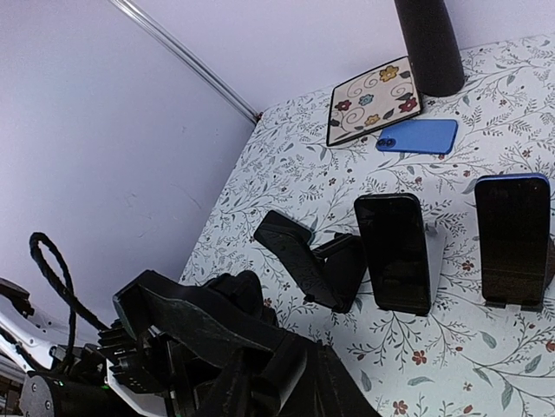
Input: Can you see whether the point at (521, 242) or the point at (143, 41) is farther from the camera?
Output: The point at (143, 41) is the farther one.
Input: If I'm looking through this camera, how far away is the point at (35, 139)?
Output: 55 cm.
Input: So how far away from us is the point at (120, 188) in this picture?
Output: The depth is 71 cm.
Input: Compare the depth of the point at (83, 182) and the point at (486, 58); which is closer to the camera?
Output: The point at (486, 58).
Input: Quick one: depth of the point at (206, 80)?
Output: I'd say 88 cm.
